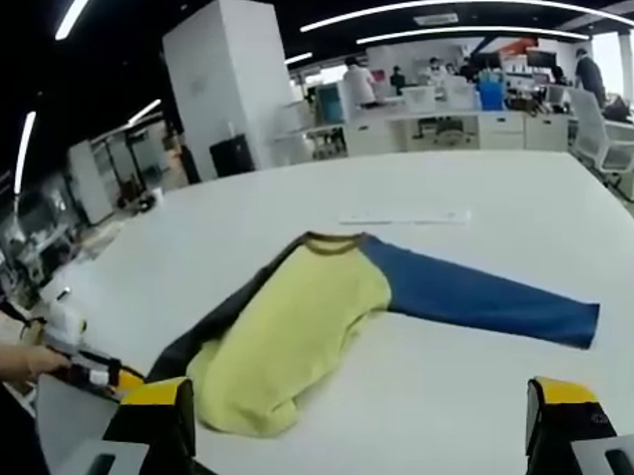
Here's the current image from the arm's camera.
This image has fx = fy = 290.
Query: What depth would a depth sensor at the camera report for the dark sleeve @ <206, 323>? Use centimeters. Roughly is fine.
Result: 48 cm
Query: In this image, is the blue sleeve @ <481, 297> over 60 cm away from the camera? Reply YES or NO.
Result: NO
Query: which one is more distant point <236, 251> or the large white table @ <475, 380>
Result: point <236, 251>
